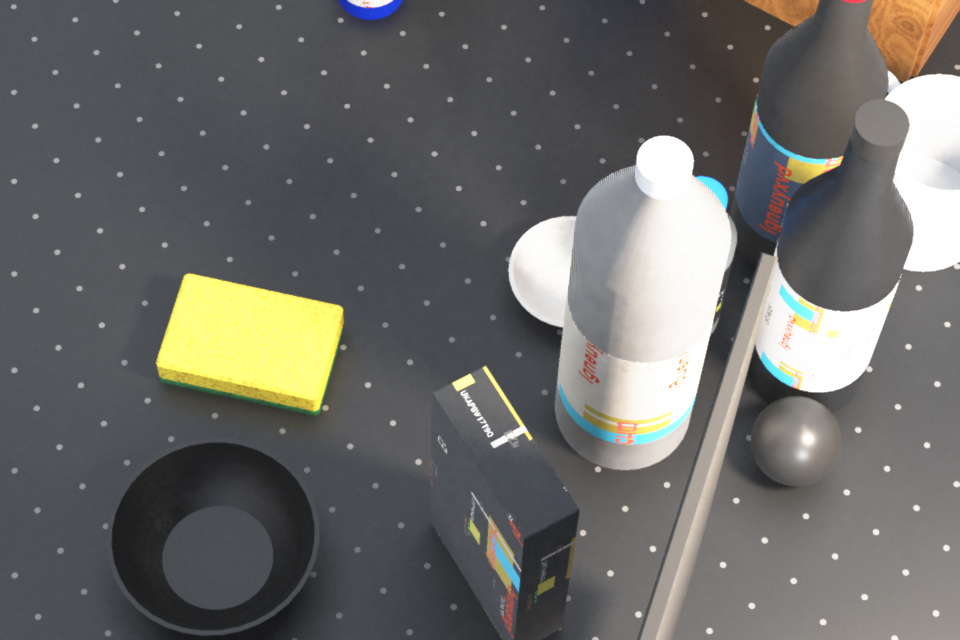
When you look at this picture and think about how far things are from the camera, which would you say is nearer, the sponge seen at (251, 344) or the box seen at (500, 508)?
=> The box
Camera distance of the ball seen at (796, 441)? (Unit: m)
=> 1.51 m
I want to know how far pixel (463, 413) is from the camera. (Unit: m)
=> 1.36 m
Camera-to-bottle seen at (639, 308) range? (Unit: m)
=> 1.36 m
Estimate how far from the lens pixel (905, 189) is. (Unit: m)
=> 1.55 m
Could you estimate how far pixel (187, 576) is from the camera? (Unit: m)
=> 1.51 m
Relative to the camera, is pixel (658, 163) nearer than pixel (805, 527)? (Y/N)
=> Y
